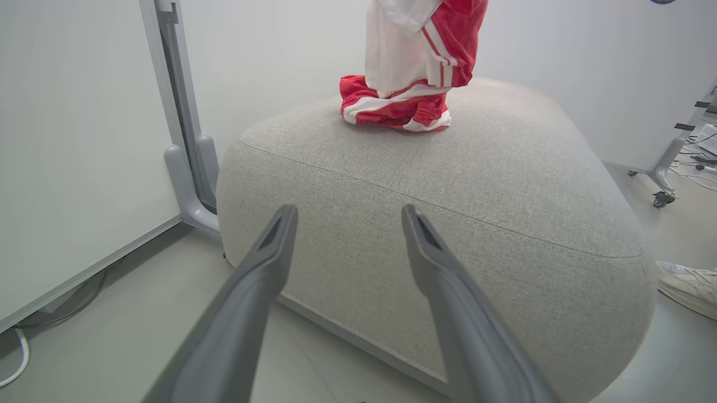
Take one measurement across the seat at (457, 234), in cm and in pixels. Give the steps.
True size: about 52.2 cm
Edge pixels: (218, 211), (650, 253)
Size in pixels = sqrt((650 - 218)^2 + (253 - 211)^2) = 434 px
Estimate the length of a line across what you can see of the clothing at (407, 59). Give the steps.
True size: about 13.5 cm
Edge pixels: (365, 50), (472, 73)
Size in pixels = sqrt((472 - 365)^2 + (73 - 50)^2) = 109 px
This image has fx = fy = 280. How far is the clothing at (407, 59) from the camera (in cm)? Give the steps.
Distance = focal length * true size / size in pixels = 280 * 13.5 / 109 = 34.7 cm
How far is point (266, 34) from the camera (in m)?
0.706
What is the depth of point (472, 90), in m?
0.644
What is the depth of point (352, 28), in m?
1.069
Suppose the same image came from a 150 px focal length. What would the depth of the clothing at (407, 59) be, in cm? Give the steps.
Distance = focal length * true size / size in pixels = 150 * 13.5 / 109 = 18.6 cm
